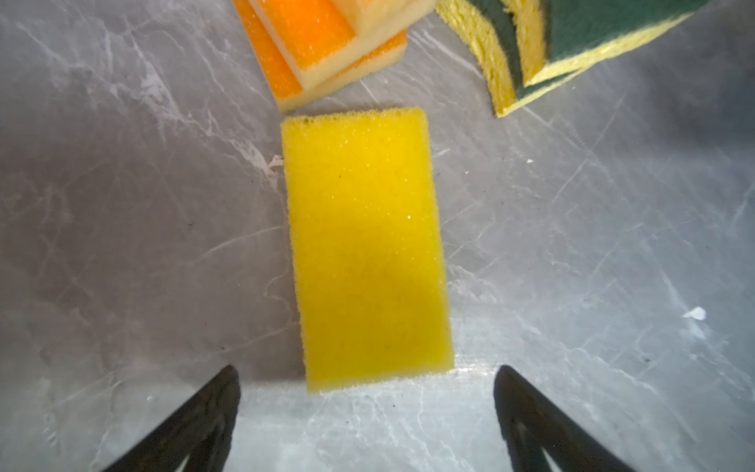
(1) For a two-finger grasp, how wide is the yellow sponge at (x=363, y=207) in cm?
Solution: Roughly 6.6 centimetres.
